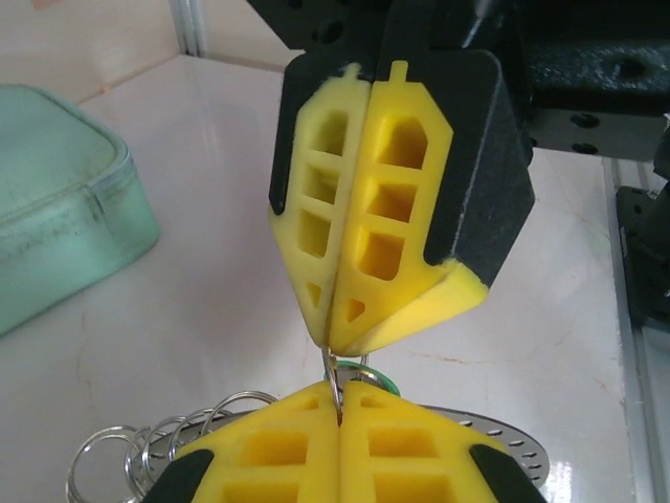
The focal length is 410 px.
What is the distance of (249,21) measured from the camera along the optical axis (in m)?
0.731

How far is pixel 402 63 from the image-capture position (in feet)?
0.261

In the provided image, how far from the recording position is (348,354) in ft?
0.318

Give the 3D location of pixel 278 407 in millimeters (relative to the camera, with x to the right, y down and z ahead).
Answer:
(-11, 30, 79)

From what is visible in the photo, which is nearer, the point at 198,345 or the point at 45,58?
the point at 198,345

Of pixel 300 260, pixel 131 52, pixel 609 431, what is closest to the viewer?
pixel 300 260

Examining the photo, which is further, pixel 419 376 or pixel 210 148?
pixel 210 148

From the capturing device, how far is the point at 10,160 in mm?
319

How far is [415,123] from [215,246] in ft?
1.082

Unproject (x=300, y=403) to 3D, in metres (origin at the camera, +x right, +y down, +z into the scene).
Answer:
(-0.007, 0.030, 0.081)

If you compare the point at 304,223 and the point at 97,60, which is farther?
the point at 97,60

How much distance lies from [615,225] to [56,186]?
50.7 centimetres

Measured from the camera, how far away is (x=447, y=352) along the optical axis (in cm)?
30.6

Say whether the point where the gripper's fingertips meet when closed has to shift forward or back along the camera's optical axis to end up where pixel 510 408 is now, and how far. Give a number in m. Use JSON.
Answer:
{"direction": "forward", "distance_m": 0.183}

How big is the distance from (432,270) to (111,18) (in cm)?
77.1

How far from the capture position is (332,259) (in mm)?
93

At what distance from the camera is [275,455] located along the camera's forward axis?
0.074 meters

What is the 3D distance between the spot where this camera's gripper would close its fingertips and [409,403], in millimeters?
19

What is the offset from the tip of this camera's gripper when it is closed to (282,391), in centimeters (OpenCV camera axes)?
(-3.8, 6.1, 18.8)

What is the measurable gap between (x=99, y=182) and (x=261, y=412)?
0.973 feet

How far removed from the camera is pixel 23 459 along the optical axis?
0.247 m

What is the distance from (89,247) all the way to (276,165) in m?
0.287

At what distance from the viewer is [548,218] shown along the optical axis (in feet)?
1.387

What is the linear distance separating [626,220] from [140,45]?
770 millimetres

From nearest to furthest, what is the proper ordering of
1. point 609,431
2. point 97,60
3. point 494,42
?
point 494,42, point 609,431, point 97,60

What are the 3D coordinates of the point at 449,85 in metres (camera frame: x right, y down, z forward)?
(0.021, -0.030, 0.074)

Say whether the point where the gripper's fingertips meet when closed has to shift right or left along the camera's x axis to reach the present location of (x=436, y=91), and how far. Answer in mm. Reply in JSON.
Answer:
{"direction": "right", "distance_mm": 17}
